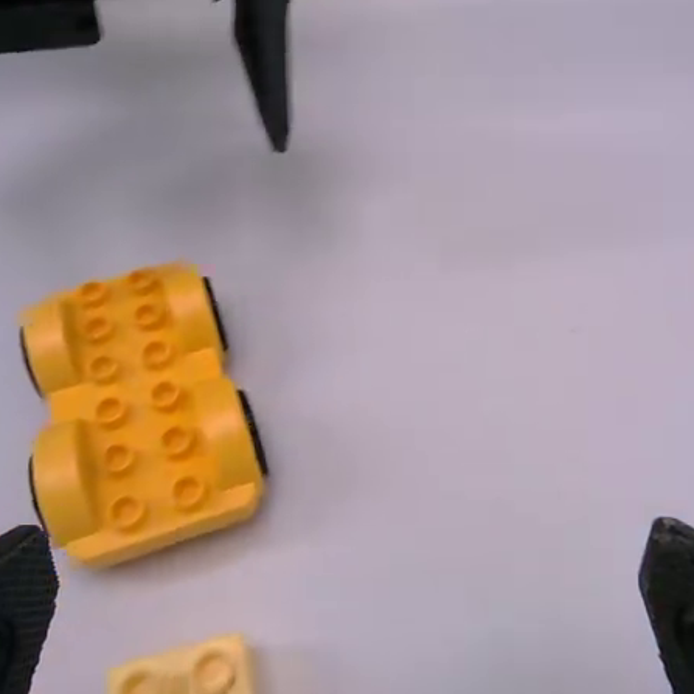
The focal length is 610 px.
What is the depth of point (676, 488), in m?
0.185
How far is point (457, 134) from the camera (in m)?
0.294
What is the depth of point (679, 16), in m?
0.373
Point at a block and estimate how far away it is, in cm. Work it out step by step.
Position in the image: (183, 671)
Edge pixels: (120, 666), (253, 666)
Size in the image = 253 - 120 = 133 px
Actual size ≈ 3.0 cm
Distance = focal length * actual size / size in the image = 610 * 3.0 / 133 = 13.8 cm
